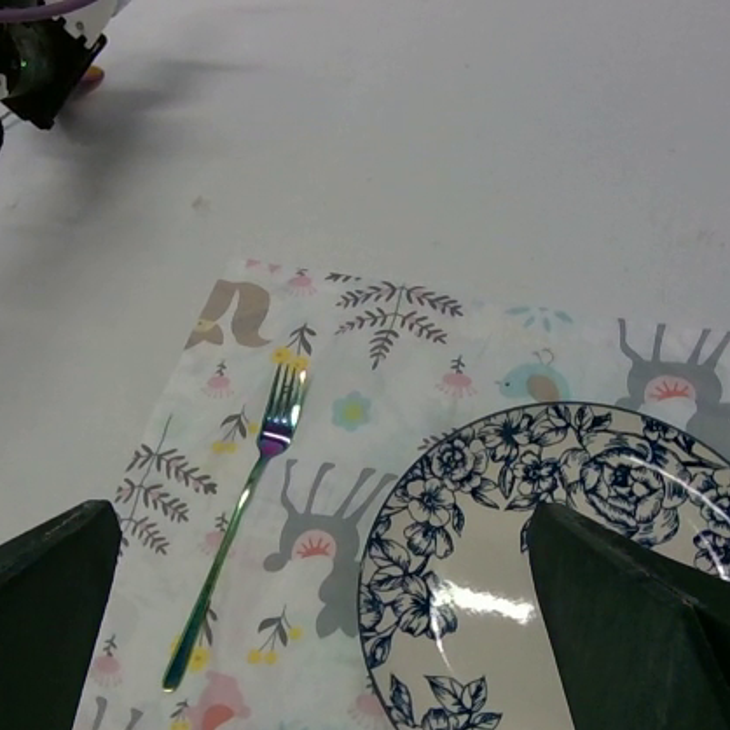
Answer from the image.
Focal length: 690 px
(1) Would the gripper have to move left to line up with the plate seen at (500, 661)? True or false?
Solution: false
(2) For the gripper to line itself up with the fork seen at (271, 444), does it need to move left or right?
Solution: left
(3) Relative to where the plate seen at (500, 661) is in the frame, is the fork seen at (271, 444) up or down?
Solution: up
